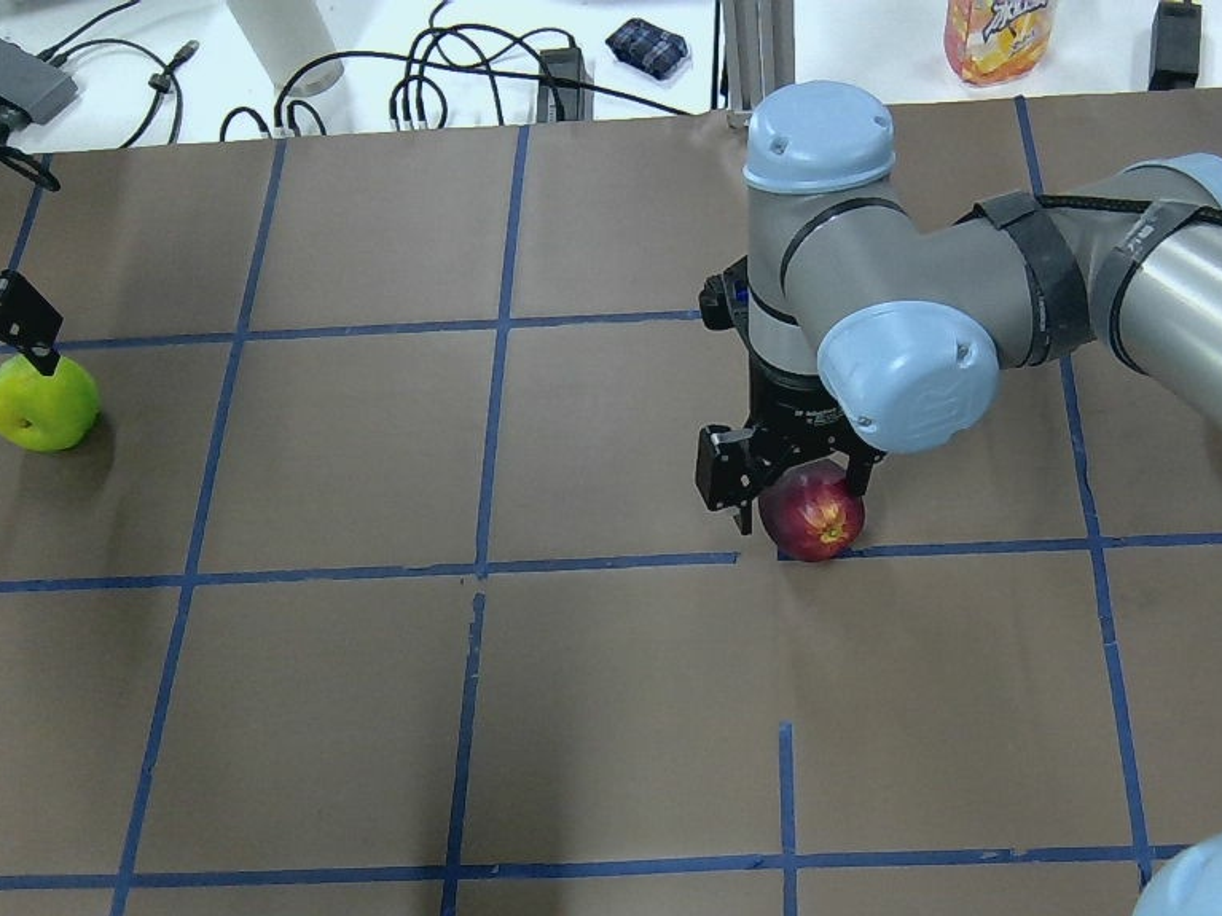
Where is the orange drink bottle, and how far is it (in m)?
(985, 43), 1.148 m
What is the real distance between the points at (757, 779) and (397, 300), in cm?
55.2
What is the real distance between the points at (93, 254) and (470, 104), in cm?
41.1
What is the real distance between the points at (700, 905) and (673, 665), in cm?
18.2
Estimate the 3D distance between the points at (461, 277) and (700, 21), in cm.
45.4
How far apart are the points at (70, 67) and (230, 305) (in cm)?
51.2
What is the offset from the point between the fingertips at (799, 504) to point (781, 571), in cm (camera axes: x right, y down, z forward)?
-1.2, 5.0, 5.0
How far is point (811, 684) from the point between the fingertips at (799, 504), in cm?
13.6
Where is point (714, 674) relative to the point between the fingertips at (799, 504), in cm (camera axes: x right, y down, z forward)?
-6.3, 12.8, 1.8
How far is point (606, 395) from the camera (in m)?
0.95
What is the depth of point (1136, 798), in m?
0.80
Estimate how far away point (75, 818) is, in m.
0.83
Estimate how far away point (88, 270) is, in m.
1.05
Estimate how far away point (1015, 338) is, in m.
0.53
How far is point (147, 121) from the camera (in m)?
1.23
